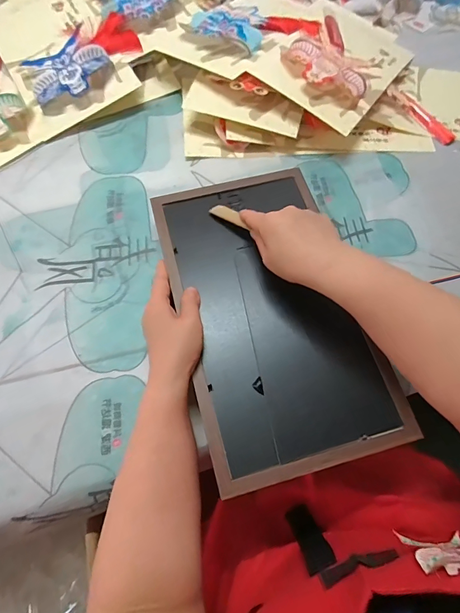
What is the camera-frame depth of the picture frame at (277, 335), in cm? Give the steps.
Edges: (252, 176), (324, 469)
True span across the view ~ 33.3 cm
Span in the image = sqrt((324 - 252)**2 + (469 - 176)**2) = 302 px
Focal length ~ 360 px
Distance from the camera = focal length * true span / span in the image = 360 * 33.3 / 302 = 39.7 cm
